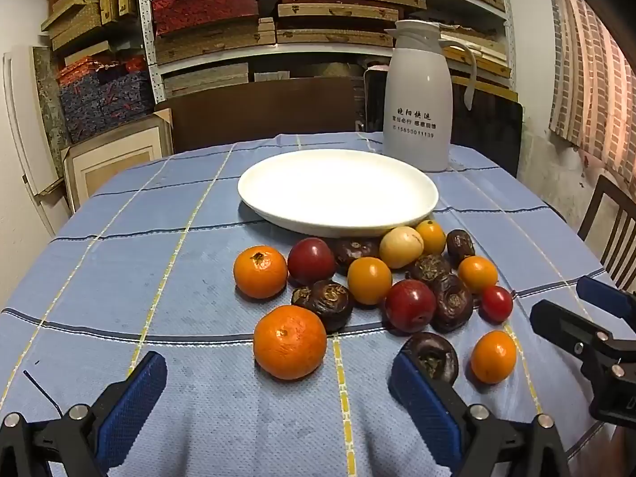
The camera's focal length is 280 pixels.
To stop the white thermos jug at (418, 93) from being pushed sideways into the big orange at (288, 337), which side of the white thermos jug at (418, 93) should a stopper go on, right or left, as the camera sees it? Left.
Because of the white thermos jug at (418, 93), which side of the frame is the safe lane, left or right? Left.
If a radar at the camera scanned the scene, which of the white thermos jug at (418, 93) or the small orange at (259, 266) would give the shorter echo delay? The small orange.
